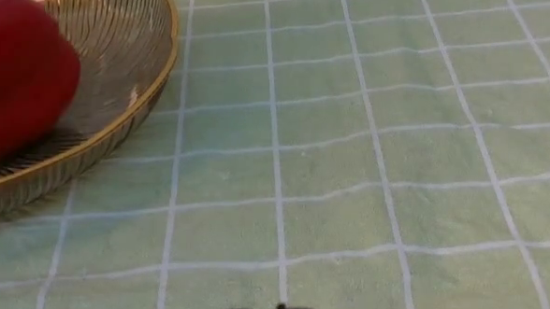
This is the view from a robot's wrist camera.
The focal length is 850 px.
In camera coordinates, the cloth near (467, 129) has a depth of 16.3 inches.
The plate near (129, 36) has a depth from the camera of 18.2 inches.
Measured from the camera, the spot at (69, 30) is 19.1 inches away.
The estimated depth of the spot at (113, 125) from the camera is 14.8 inches.
